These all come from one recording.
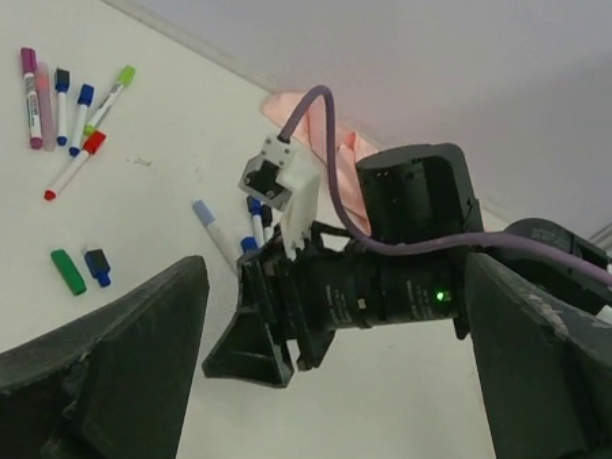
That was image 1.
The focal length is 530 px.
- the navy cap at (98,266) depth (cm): 47.2
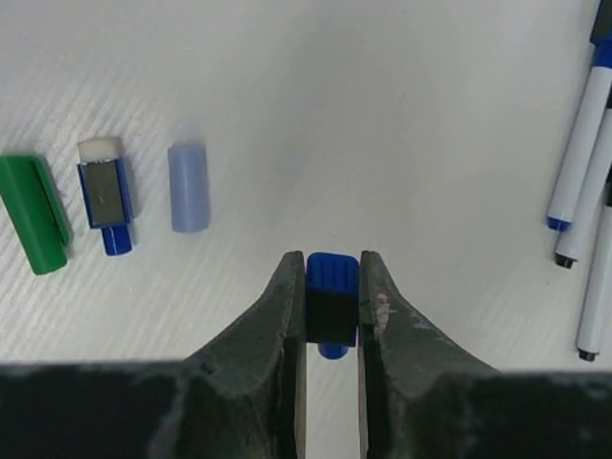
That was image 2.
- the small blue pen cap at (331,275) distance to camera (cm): 12.9
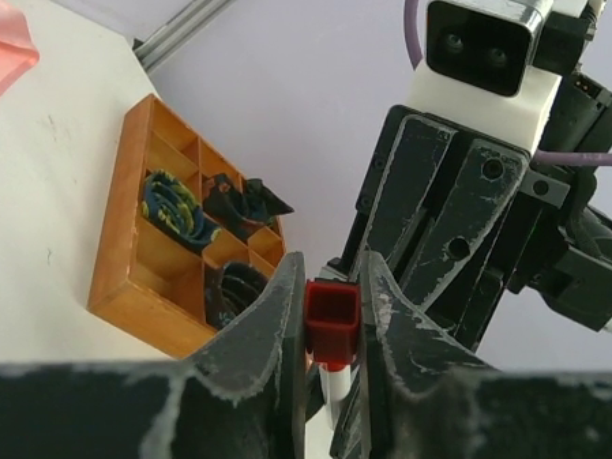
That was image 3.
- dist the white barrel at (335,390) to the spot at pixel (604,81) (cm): 70.5
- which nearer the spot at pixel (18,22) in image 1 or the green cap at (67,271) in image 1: green cap at (67,271) in image 1
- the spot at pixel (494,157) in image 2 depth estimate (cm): 21.4
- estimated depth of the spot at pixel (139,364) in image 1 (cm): 10.3
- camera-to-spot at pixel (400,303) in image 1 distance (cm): 35.1
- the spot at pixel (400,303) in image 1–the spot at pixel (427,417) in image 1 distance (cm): 30.6
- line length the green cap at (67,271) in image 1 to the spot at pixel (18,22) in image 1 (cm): 33.4
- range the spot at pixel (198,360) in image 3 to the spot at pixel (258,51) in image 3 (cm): 84.7
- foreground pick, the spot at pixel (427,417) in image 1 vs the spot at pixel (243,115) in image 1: spot at pixel (427,417) in image 1
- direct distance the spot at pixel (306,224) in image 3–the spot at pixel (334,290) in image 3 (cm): 71.8
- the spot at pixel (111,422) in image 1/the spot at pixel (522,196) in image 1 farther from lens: spot at pixel (522,196) in image 1
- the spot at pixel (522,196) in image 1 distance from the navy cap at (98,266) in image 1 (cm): 80.1
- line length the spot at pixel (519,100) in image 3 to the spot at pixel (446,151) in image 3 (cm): 3.9
